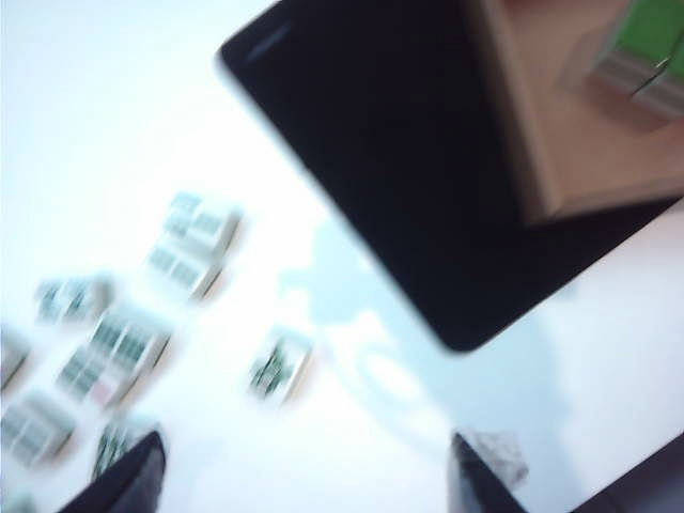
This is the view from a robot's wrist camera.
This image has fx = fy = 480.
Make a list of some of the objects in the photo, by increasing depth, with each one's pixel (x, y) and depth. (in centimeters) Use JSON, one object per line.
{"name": "white mahjong tile", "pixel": [277, 369], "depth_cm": 32.4}
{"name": "cardboard box", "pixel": [577, 145], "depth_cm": 32.9}
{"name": "black tray", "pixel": [387, 104], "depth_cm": 34.8}

